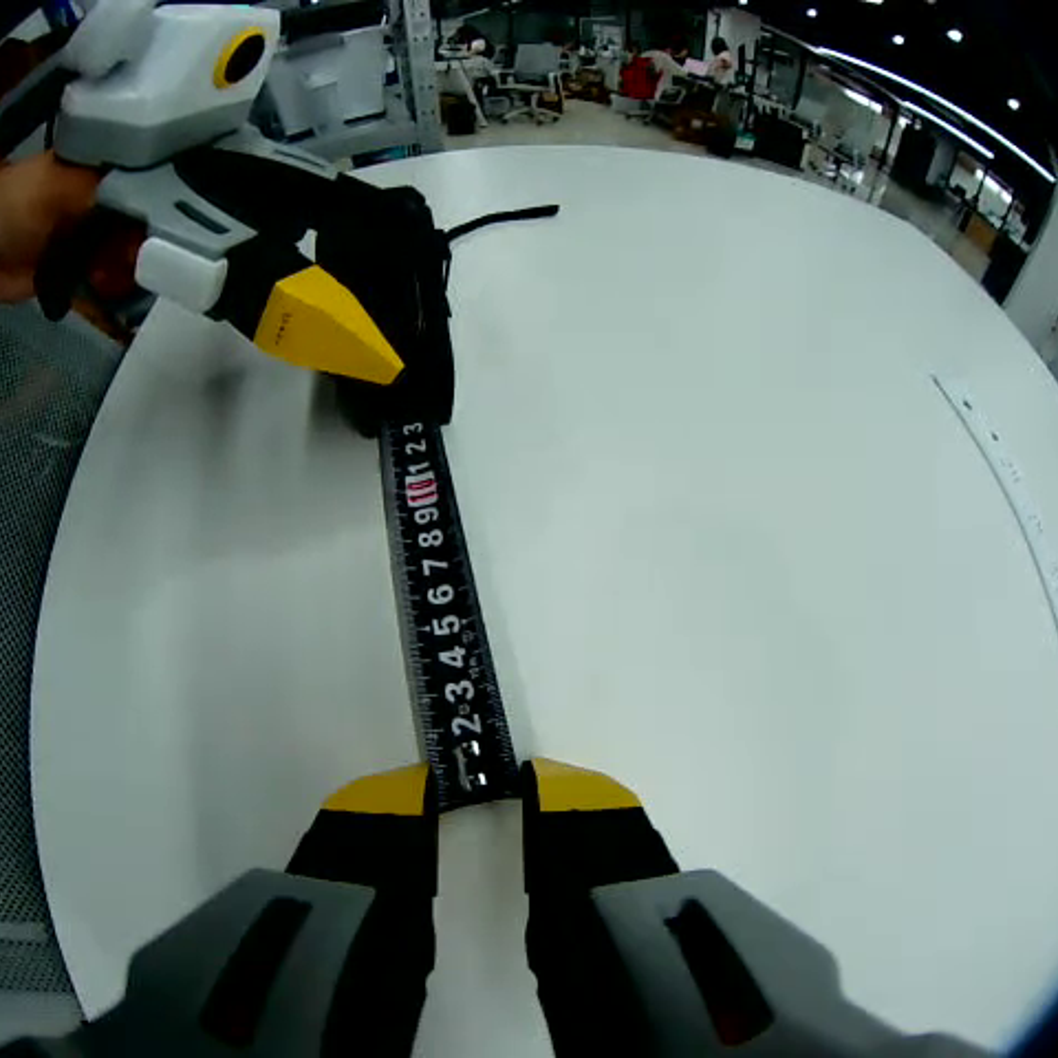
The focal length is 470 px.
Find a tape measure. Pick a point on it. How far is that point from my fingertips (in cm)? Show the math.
Where the fingertips would meet: pixel (499, 758), depth ≈ 12.5 cm
Tape measure: pixel (461, 721), depth ≈ 11.5 cm
Forward = object depth - fingertip depth = 11.5 - 12.5 = -1.0 cm
Right of the fingertips ≈ -1.0 cm
Down from the fingertips ≈ -1.6 cm
Total distance = √(forward² + right² + down²) = √((-1.0)² + (-1.0)² + (-1.6)²) = 2.1 cm
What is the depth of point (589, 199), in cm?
30.2
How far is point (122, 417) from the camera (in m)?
0.21
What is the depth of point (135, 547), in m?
0.17
